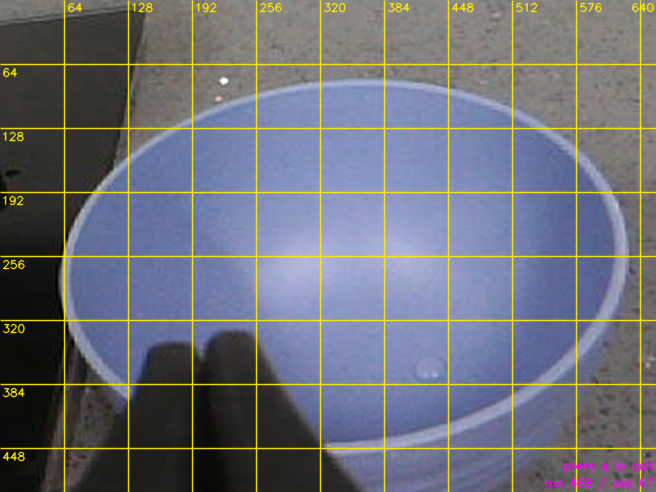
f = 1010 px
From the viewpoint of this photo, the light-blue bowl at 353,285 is 355 mm away.
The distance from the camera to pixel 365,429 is 321 mm.
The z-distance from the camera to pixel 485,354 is 326 mm.
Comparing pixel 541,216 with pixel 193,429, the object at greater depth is pixel 541,216.
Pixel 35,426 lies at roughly 328 mm from the camera.
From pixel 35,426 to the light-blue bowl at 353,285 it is 115 mm.
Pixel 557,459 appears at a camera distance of 310 mm.
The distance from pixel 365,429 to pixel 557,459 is 55 mm.
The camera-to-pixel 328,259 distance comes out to 361 mm.
